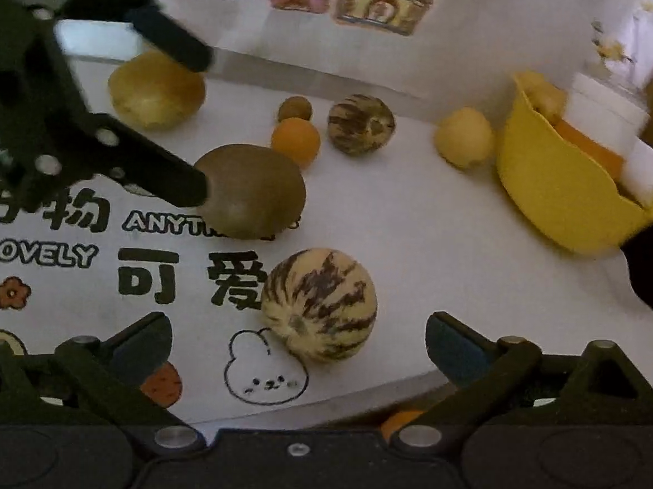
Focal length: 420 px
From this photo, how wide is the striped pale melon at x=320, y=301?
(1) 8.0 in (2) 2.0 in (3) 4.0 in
2
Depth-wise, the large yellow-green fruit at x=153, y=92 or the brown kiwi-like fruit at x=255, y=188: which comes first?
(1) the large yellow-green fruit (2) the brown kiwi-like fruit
2
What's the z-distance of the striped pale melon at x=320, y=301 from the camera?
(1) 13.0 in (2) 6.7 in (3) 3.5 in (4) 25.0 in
2
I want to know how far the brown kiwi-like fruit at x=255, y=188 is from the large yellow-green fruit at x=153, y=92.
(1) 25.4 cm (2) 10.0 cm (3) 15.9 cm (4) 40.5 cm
2
